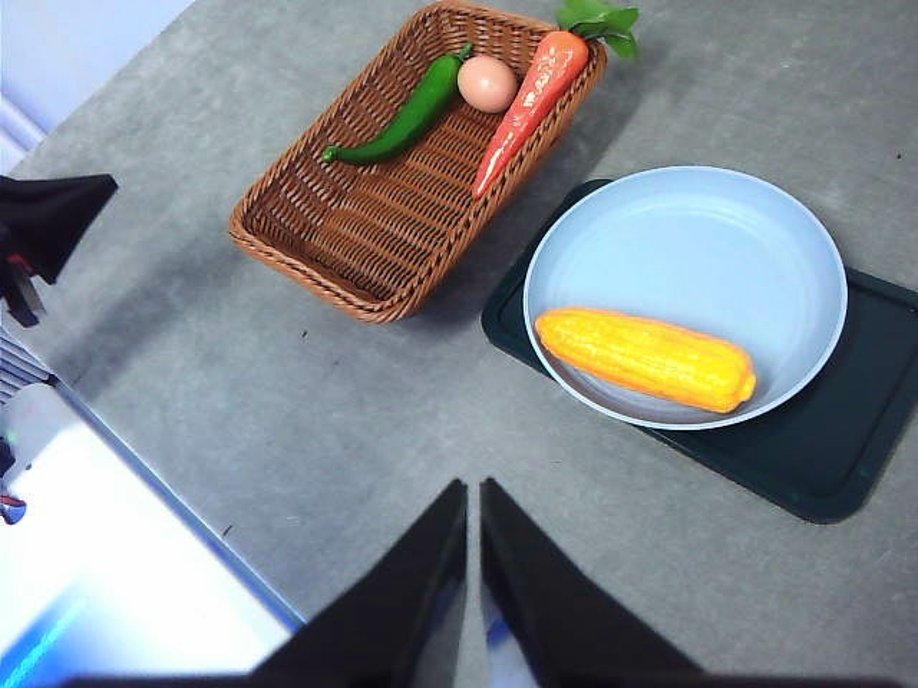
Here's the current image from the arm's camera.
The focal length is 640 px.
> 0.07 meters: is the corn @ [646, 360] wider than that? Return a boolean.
false
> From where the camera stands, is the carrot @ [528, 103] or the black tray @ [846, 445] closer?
That would be the black tray.
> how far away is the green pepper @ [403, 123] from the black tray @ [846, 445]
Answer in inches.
roughly 16.2 inches
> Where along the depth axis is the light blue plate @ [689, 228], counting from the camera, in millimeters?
Roughly 466 millimeters from the viewpoint.
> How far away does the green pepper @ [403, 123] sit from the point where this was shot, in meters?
The depth is 0.555 meters.
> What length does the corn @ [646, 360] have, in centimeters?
Roughly 13.7 centimeters.
